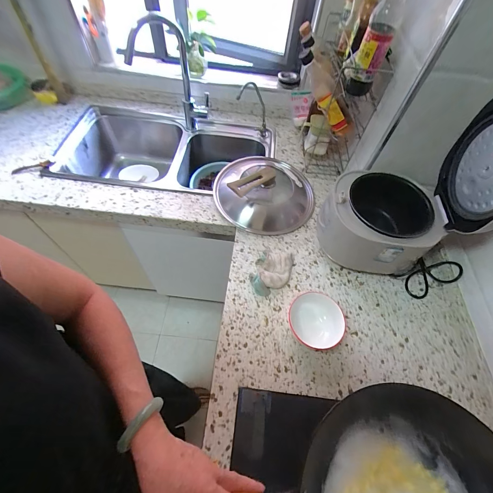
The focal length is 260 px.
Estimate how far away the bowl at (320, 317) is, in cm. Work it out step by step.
Endpoints: (316, 292), (316, 350)
Real size ≈ 13.8 cm
Size in pixels = 350 − 292 = 58 px
Depth = focal length × real size ÷ size in pixels = 260 × 13.8 ÷ 58 = 61.9 cm
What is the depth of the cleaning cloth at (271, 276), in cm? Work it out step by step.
Endpoints: (266, 250), (266, 296)
Real size ≈ 12.4 cm
Size in pixels = 296 − 250 = 46 px
Depth = focal length × real size ÷ size in pixels = 260 × 12.4 ÷ 46 = 70.1 cm
